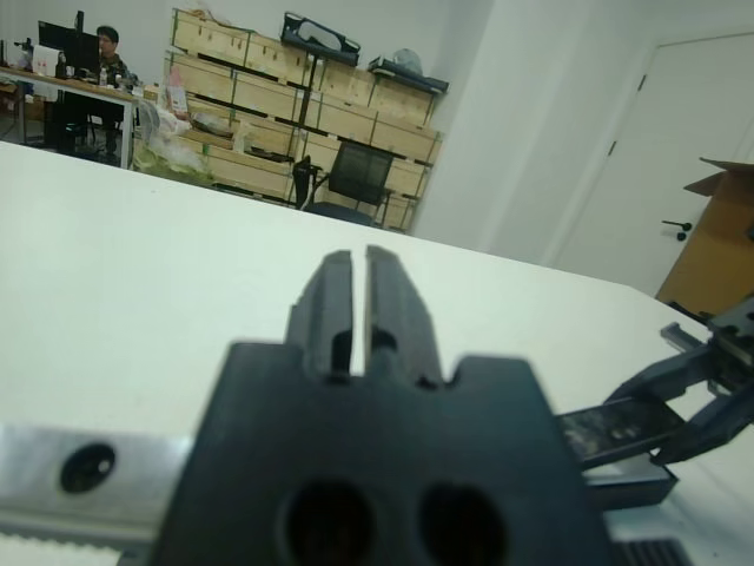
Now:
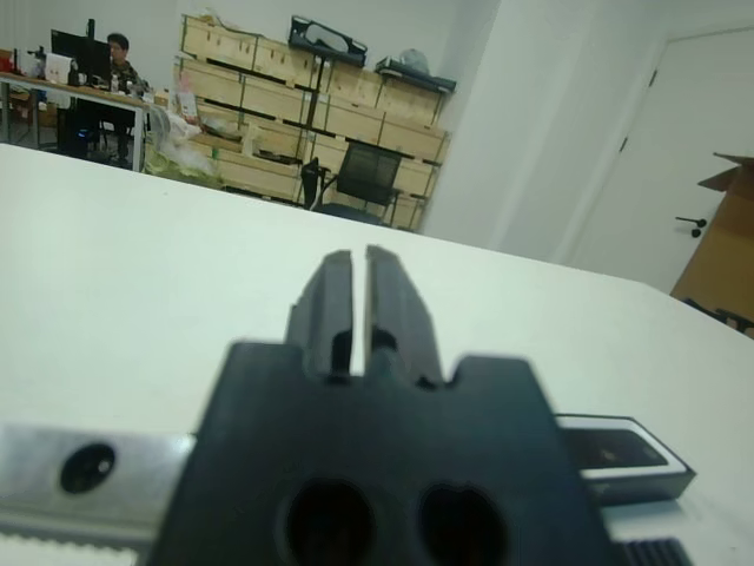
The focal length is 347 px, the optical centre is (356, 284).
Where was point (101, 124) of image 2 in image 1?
[89, 118]
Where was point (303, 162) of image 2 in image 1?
[295, 160]
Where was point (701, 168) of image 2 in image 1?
[688, 172]
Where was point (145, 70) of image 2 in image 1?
[135, 63]
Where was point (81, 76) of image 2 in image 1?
[69, 68]
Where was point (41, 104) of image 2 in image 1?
[28, 96]
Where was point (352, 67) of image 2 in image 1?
[345, 66]
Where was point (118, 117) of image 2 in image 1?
[106, 111]
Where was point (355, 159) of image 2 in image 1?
[347, 158]
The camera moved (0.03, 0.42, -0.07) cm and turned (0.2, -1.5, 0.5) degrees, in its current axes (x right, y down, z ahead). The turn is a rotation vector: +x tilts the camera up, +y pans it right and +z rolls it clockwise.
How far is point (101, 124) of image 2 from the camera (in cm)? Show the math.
Same point in image 1: (89, 118)
Lens distortion: small
With the camera's turn undone = (89, 118) rotated by (-0.2, 1.5, -0.5) degrees = (102, 125)
Disparity in x = 102 − 101 = 1 px, too small to triangulate
Depth by eye ≈ 294.5 cm
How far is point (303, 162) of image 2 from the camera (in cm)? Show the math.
Same point in image 1: (295, 160)
Lens distortion: small
With the camera's turn undone = (295, 160) rotated by (-0.2, 1.5, -0.5) degrees = (303, 162)
Disparity in x = 303 − 303 = 0 px, too small to triangulate
Depth by eye ≈ 248.6 cm
